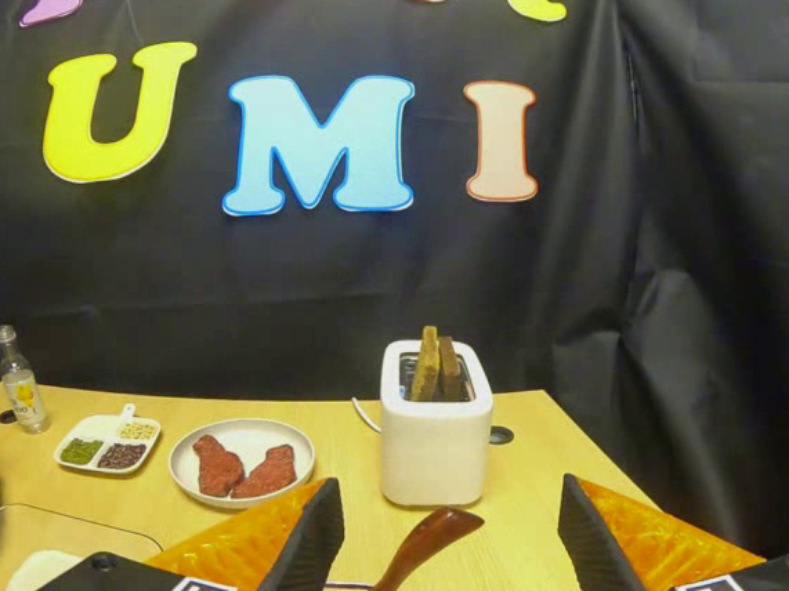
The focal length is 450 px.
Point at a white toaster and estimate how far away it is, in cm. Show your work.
Position in the image: (434, 439)
Opposite edges: (382, 416), (491, 419)
Apparent size = sqrt((491 - 382)**2 + (419 - 416)**2) = 109 px
Actual size ~ 11.3 cm
Distance from the camera = focal length * actual size / apparent size = 450 * 11.3 / 109 = 46.7 cm
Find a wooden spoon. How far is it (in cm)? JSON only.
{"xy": [426, 540], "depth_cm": 23.0}
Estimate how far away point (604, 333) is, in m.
0.940
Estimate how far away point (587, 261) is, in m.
0.923
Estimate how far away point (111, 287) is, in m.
0.696
